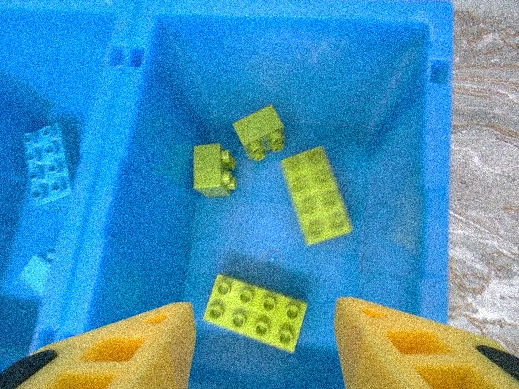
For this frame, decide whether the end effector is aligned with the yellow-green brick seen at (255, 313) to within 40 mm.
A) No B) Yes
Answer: A)
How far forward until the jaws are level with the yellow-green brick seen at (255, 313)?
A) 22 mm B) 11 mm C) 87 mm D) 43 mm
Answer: C)
